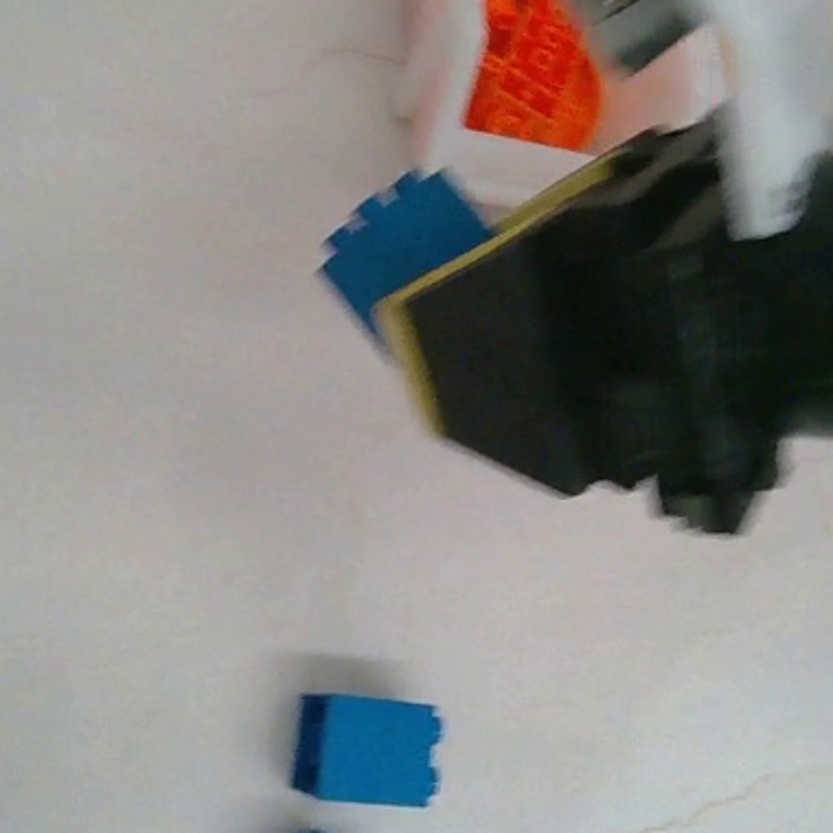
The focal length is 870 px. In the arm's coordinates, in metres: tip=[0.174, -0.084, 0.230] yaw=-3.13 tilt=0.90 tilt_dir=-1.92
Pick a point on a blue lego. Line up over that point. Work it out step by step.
Blue lego: pixel (364, 748)
Going straight down, the gripper lands at: (145, 705)
Error right in the image ≈ 0.066 m
Error up in the image ≈ -0.014 m
Image right, in the arm's axes = (cos(yaw), sin(yaw)) = (cos(-3.13), sin(-3.13)) = (-1.000, -0.012)
Image up, in the arm's axes = (-sin(yaw), cos(yaw)) = (0.012, -1.000)
Move = error right × image right + error up × image up = 0.066 × (-1.000, -0.012) + (-0.014) × (0.012, -1.000) = (-0.066, 0.013) m
New position = tip + move = (0.174, -0.084) + (-0.066, 0.013) = (0.108, -0.071) m
Length of the move = √((-0.066)² + 0.013²) = 0.067 m
Lined up before moving (within 0.02 m)? 0.067 ≥ 0.02, so no
